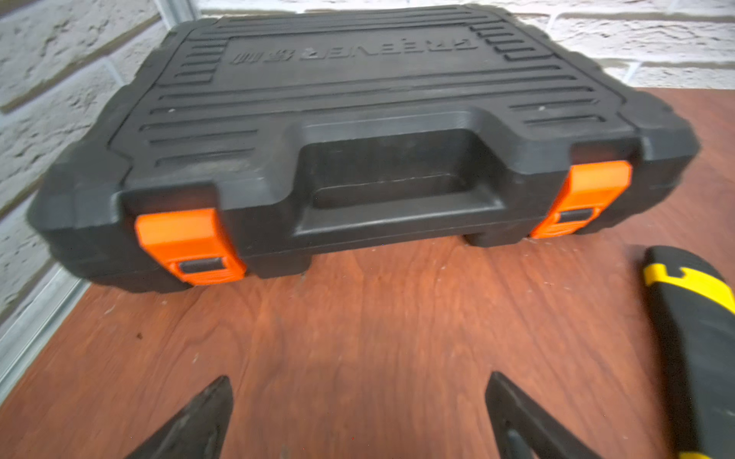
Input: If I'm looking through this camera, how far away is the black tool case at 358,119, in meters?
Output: 0.152
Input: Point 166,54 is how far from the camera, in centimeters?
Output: 21.5
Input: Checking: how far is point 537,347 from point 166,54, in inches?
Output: 13.5
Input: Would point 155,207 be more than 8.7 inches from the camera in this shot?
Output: No
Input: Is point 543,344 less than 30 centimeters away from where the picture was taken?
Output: Yes
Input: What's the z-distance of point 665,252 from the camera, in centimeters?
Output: 17.2
